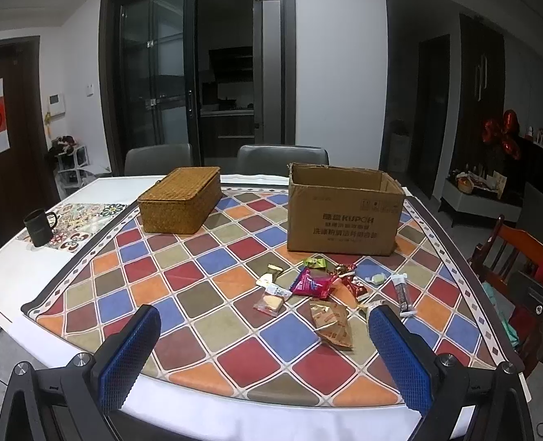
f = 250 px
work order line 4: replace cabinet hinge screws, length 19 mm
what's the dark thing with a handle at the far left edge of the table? a black mug
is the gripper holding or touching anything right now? no, nothing
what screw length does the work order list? the work order lists a screw length of 19 mm.
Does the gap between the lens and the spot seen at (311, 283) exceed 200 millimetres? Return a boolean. True
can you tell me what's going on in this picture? a gripper faces a table with a colourful checked cover, holding a wicker box, an open cardboard box and a scatter of small items, in a room with chairs and dark doors.
